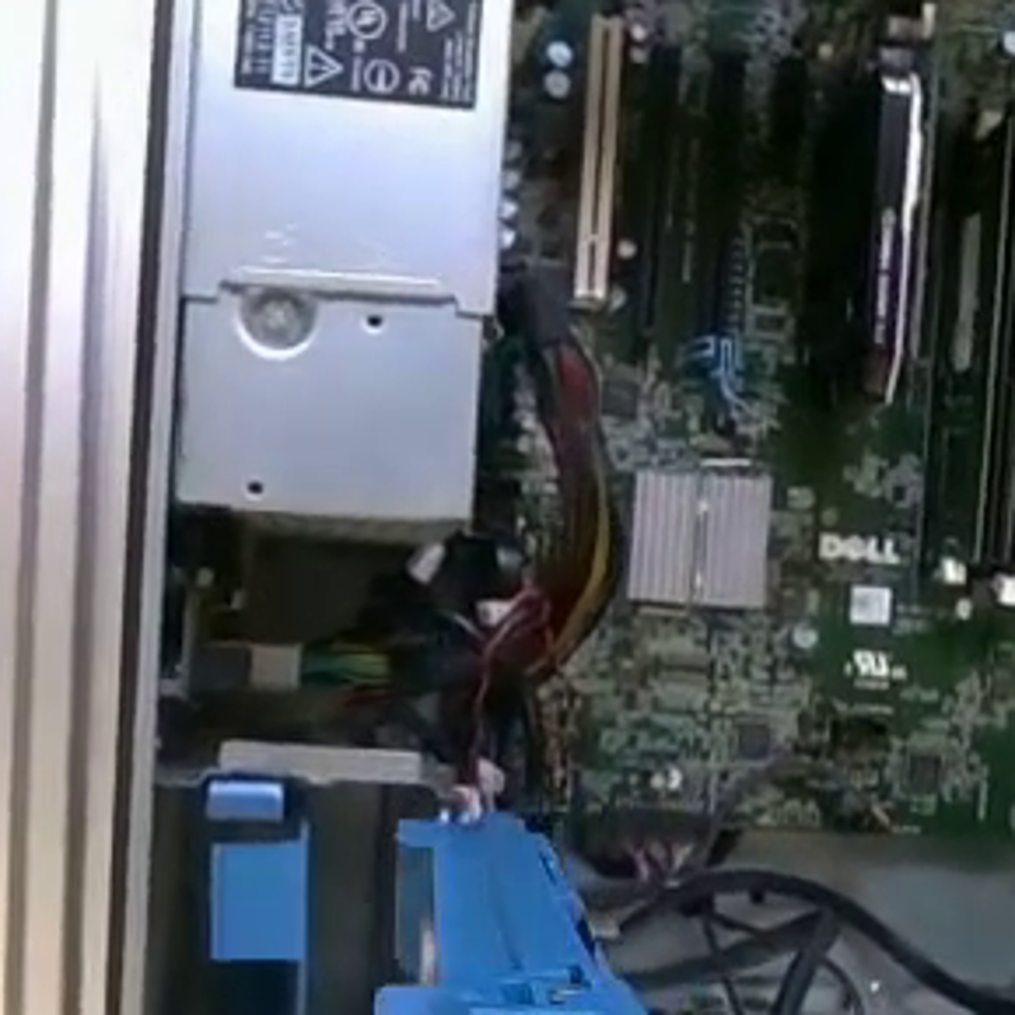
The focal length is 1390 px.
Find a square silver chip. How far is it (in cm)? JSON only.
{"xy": [698, 519], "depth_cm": 44.0}
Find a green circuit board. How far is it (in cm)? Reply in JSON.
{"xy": [946, 712], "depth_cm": 45.6}
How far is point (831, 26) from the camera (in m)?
0.438
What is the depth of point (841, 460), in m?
0.450
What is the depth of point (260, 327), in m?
0.294
